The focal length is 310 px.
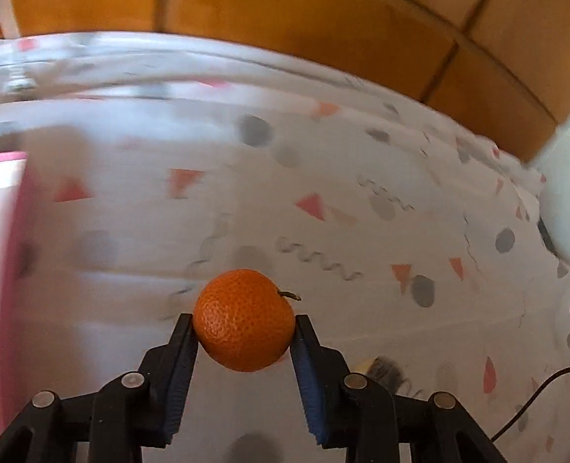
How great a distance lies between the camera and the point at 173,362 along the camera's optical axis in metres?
0.076

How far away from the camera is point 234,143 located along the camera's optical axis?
250 mm

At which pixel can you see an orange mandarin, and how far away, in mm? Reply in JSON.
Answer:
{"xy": [244, 319], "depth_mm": 96}

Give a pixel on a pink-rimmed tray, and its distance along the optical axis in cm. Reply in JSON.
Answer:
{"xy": [11, 272], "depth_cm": 11.7}

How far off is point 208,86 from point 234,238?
13.8cm

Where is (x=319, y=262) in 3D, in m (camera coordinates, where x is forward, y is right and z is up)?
(0.218, 0.025, -0.022)

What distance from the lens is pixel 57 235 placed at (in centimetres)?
15.4

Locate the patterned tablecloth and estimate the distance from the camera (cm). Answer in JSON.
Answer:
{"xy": [344, 204], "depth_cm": 26.1}

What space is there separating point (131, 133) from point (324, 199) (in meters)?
0.170

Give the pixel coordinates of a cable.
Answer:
[542, 387]

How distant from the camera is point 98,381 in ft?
0.402

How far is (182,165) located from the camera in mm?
221

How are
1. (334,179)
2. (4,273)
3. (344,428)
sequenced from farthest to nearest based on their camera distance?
1. (334,179)
2. (4,273)
3. (344,428)

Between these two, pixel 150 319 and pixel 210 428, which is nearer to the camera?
pixel 210 428

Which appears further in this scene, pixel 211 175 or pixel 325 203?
pixel 325 203

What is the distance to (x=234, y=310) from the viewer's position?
0.316 ft

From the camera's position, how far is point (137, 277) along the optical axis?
16.3 cm

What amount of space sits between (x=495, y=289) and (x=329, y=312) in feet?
0.738

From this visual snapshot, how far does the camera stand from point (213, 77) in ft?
0.927

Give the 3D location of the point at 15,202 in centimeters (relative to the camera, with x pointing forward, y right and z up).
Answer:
(12.6, -15.6, 1.9)

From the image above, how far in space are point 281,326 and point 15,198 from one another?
0.167 metres
